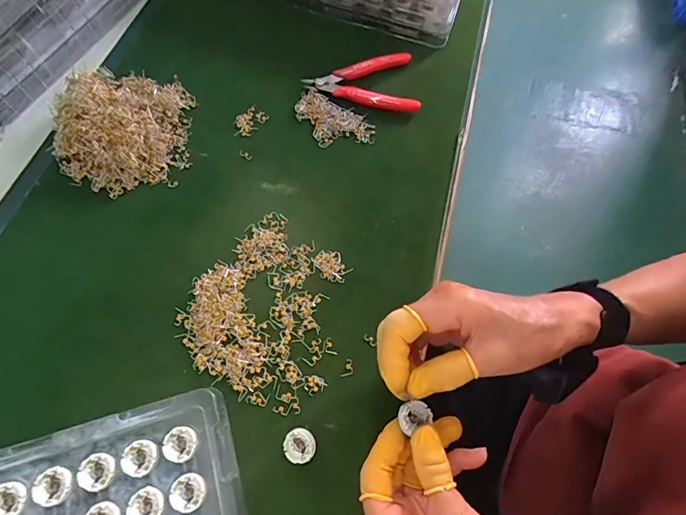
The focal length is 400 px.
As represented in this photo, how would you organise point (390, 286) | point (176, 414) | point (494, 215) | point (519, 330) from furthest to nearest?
point (494, 215), point (390, 286), point (176, 414), point (519, 330)

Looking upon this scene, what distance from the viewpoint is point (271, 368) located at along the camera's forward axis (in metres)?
0.319

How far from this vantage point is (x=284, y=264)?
355mm

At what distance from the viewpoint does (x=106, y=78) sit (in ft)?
1.278

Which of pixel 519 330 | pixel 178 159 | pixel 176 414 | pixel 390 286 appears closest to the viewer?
pixel 519 330

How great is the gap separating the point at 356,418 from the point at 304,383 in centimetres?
4.8

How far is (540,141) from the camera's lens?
128.8cm

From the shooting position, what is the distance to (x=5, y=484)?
0.267 meters

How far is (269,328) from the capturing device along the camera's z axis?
1.090 ft

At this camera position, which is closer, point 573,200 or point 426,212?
point 426,212

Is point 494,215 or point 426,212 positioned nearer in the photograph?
point 426,212

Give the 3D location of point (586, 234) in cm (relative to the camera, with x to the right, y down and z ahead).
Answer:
(74.7, -7.0, 123.5)

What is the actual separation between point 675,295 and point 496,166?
101.7 centimetres

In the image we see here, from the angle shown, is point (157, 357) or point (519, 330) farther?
point (157, 357)

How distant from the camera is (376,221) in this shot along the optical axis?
381mm

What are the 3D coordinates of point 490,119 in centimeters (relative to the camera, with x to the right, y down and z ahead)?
(48.3, -44.9, 131.7)

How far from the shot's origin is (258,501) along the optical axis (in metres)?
0.284

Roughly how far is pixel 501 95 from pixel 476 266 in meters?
0.585

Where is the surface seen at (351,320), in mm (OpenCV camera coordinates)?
(7, 53, 340)

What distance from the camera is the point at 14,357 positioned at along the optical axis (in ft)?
1.031

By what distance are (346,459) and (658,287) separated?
0.281 meters

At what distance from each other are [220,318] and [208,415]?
2.91 inches

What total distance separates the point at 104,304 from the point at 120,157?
130 mm
